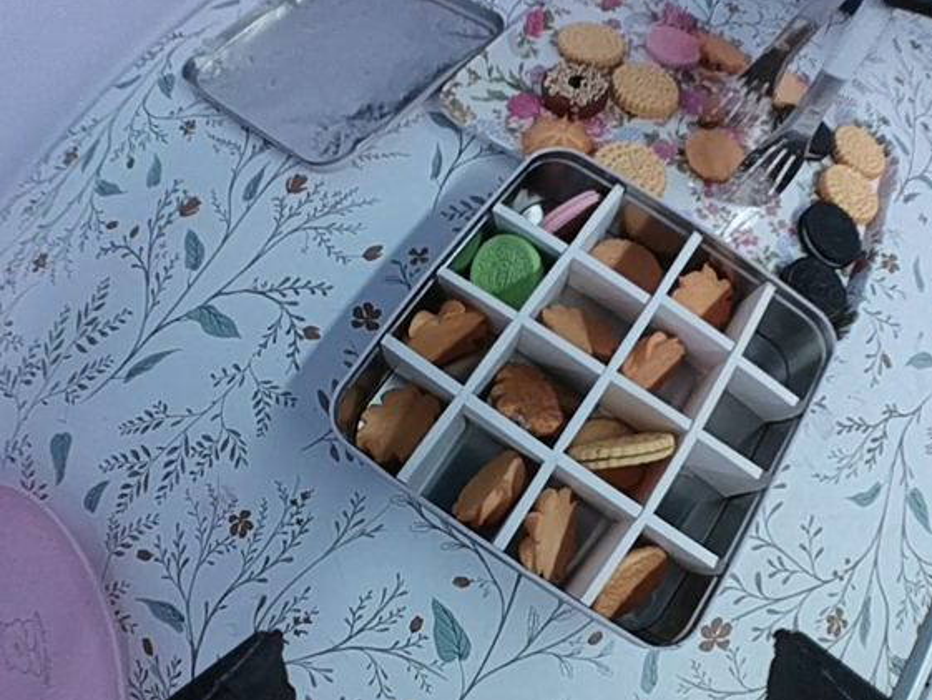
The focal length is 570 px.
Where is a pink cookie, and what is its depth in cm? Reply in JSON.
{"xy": [673, 47], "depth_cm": 36.2}
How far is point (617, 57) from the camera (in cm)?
34.7
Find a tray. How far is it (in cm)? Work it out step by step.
Position in the image: (703, 409)
Edges: (428, 275), (759, 500)
Apparent size = √((759 − 428)² + (500 − 275)²) = 400 px
Physical size ≈ 18.3 cm
Depth = focal length × physical size ÷ apparent size = 570 × 18.3 ÷ 400 = 26.1 cm
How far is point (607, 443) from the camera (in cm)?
24.1
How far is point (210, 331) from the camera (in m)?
0.28
